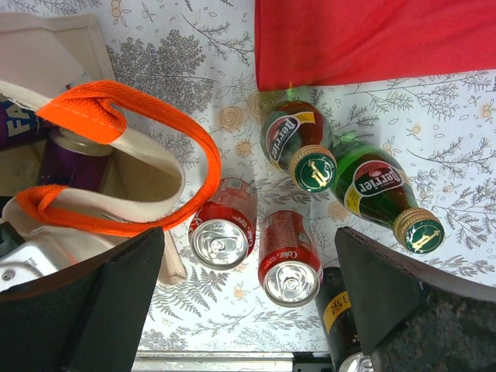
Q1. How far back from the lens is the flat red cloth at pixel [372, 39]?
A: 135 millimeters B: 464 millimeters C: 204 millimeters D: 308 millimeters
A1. D

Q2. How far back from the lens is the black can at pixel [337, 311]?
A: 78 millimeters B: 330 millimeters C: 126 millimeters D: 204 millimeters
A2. B

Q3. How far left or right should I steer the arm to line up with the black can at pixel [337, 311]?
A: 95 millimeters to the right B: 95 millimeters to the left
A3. A

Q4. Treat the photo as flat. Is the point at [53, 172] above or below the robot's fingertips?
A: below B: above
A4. B

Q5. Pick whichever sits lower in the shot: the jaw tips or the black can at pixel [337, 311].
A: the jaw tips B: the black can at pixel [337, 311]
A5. B

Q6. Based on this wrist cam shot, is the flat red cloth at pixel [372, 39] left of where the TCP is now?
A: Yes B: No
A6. B

